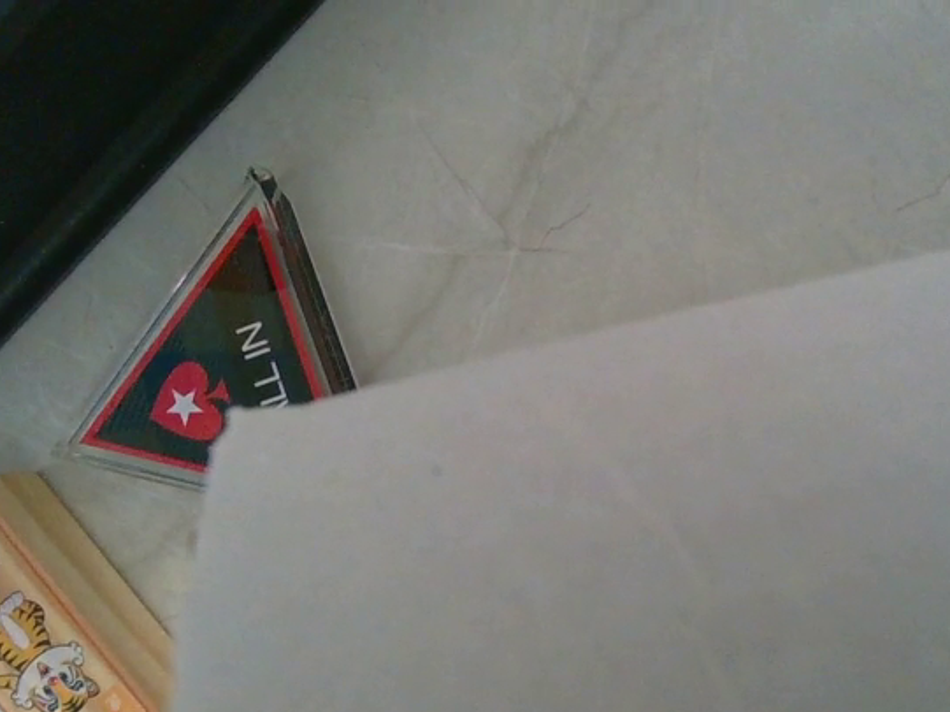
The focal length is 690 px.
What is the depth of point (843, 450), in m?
0.116
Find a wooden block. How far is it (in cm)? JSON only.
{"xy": [79, 651], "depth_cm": 13.1}
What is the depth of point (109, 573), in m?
0.141
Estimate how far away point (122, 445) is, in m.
0.133
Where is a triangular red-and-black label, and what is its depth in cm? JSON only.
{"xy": [230, 343], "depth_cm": 12.7}
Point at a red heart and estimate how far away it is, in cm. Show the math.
Pixel: (185, 408)
Endpoints: (178, 435), (207, 376)
Span in the image = √((207 − 178)² + (435 − 376)²) = 66 px
Physical span ≈ 1.3 cm
Distance from the camera = focal length × physical span ÷ span in the image = 690 × 1.3 ÷ 66 = 13.6 cm
